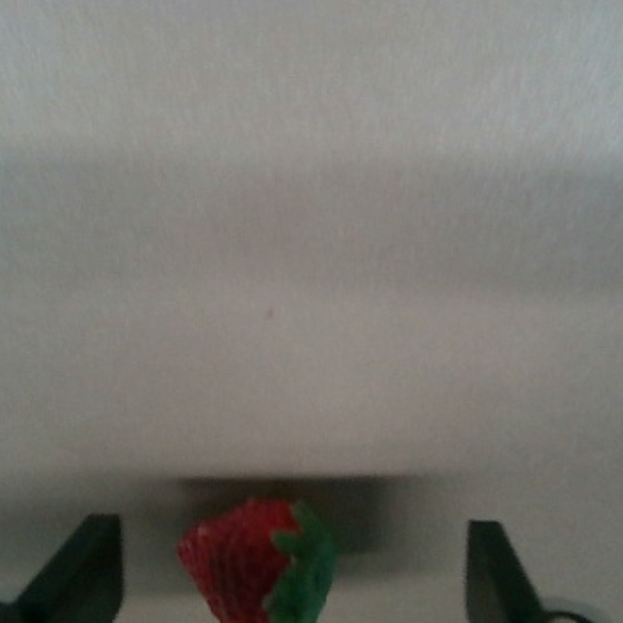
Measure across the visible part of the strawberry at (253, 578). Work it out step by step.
Real span ≈ 2.9 cm
Opposite edges: (208, 601), (330, 540)
Apparent span = √((330 - 208)² + (601 - 540)²) = 136 px
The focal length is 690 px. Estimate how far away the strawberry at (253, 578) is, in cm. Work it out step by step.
Distance from the camera = focal length · real span / apparent span = 690 · 2.9 / 136 = 14.7 cm
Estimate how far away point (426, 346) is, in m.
0.16
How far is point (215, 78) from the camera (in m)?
0.15
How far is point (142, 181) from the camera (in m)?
0.15
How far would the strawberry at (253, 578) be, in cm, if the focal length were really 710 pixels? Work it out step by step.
Distance from the camera = focal length · real span / apparent span = 710 · 2.9 / 136 = 15.1 cm
